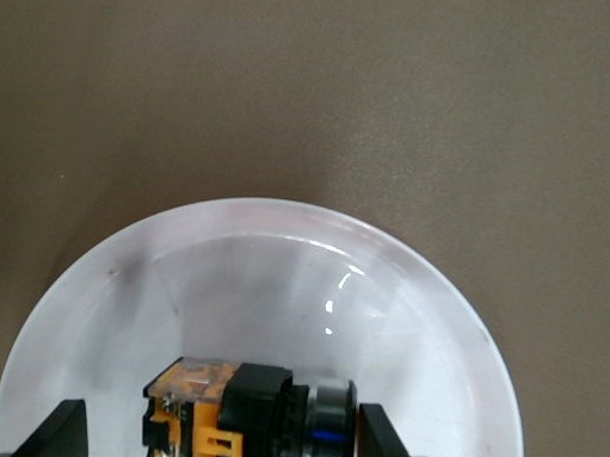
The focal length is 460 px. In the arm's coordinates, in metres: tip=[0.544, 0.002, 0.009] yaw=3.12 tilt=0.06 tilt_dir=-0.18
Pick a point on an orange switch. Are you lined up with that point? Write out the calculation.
Orange switch: at (252, 430)
Where the gripper would land: (226, 414)
Offset right in the image ~ 0.011 m
Offset up in the image ~ 0.006 m, ignoring height (the point only appears below the landing spot because of the viewpoint)
Image right, in the arm's axes = (cos(yaw), sin(yaw)) = (cos(3.12), sin(3.12)) = (-1.000, 0.022)
Image up, in the arm's axes = (-sin(yaw), cos(yaw)) = (-0.022, -1.000)
Move = offset right * image right + offset up * image up = 0.011 * (-1.000, 0.022) + 0.006 * (-0.022, -1.000) = (-0.011, -0.006) m
Goal = tip + move = (0.544, 0.002) + (-0.011, -0.006) = (0.533, -0.004) m
Distance to move = sqrt((-0.011)**2 + (-0.006)**2) = 0.013 m
Lined up (within 0.02 m)? 0.013 < 0.02, so yes
